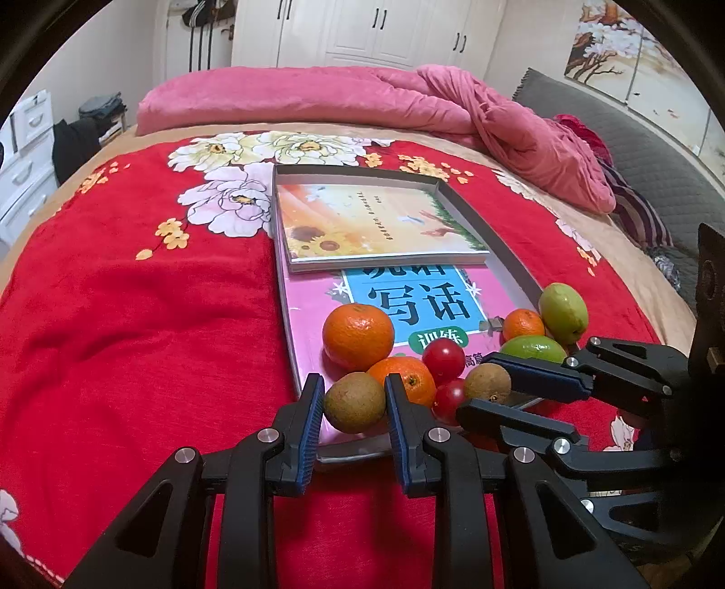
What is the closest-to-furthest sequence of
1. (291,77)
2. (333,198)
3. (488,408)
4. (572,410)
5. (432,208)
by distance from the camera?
1. (488,408)
2. (572,410)
3. (333,198)
4. (432,208)
5. (291,77)

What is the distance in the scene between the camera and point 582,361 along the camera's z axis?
104mm

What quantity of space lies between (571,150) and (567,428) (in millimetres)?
792

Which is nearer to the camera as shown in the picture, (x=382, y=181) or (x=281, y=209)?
(x=281, y=209)

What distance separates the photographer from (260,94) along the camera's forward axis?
473 millimetres

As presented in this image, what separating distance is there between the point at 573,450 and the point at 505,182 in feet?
1.708

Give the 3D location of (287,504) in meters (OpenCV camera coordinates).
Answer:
(-0.034, 0.096, 0.111)

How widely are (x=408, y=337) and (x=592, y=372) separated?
4.89 inches

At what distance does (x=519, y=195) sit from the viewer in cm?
41.5

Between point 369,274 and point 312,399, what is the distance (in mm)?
144

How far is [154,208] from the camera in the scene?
0.223 meters

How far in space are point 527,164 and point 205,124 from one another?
2.556 feet

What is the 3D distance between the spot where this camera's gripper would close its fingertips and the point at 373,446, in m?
0.036

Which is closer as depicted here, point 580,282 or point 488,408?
point 488,408

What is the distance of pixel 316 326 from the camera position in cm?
18.5

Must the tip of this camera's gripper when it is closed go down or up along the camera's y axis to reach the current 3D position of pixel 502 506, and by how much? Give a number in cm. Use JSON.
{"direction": "down", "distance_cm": 2.3}

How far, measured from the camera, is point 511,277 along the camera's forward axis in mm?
253

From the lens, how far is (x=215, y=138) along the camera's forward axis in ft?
1.136

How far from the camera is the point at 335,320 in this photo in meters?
0.152

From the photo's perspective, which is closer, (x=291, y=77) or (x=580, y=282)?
(x=580, y=282)

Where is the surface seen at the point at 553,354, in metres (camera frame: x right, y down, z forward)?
(0.129, 0.029, 0.149)

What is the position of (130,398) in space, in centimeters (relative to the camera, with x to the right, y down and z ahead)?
(-14.3, 5.5, 12.6)

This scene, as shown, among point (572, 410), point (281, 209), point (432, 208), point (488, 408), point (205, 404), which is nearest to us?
point (488, 408)

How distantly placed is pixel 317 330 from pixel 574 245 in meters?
0.438

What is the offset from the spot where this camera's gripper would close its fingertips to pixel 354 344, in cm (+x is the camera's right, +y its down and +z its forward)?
(-0.1, -1.7, 1.7)

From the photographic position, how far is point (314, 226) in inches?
9.52

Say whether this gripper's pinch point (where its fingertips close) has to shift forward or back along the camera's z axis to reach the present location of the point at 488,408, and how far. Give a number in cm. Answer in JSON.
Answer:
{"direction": "back", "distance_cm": 3.1}
